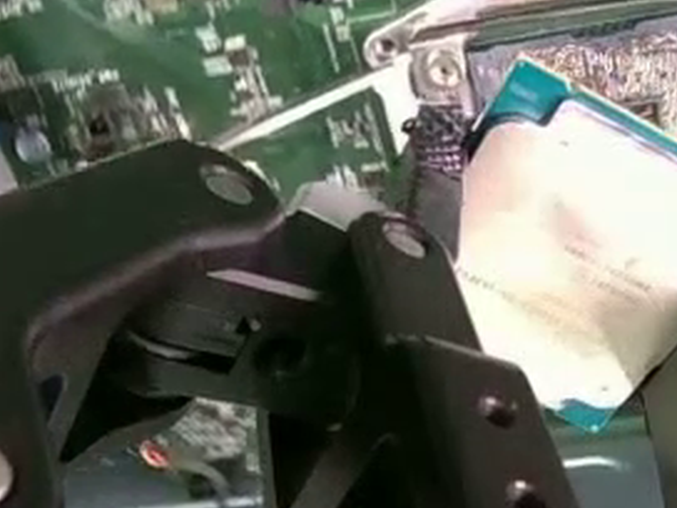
In terms of distance to the camera, which is greater: the surface at (x=658, y=501) or the surface at (x=586, y=379)?
surface at (x=658, y=501)
What's the depth of the surface at (x=21, y=377) in this frame? Give it in centimetres.
7.4
Which of the surface at (x=73, y=427) and the surface at (x=110, y=33) is at the greater distance from the camera?
surface at (x=110, y=33)
Which is closest to the camera between the surface at (x=88, y=442) and the surface at (x=88, y=504)?
surface at (x=88, y=442)
How far is the surface at (x=88, y=442) from the surface at (x=658, y=501)? Give it in centimetres.
18.6
From the surface at (x=73, y=427), how far is the surface at (x=88, y=504)? Give it in centimetres.
22.5
